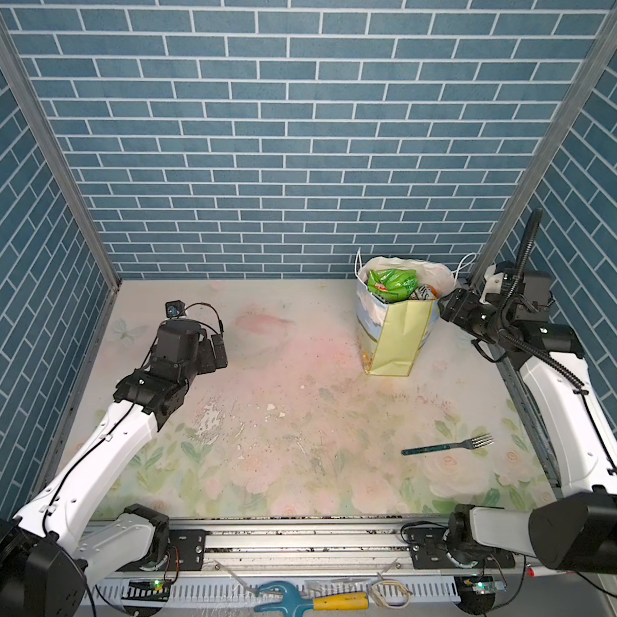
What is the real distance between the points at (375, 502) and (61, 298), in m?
0.909
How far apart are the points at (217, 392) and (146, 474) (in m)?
0.248
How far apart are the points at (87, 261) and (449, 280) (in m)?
1.019
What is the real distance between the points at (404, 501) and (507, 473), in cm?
25.0
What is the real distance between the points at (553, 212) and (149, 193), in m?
1.041
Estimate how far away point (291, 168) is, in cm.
98.6
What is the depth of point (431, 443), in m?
0.898
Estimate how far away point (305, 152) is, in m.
0.954
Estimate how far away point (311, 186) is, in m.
1.023
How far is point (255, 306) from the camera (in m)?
1.172
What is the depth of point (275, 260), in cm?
123.4
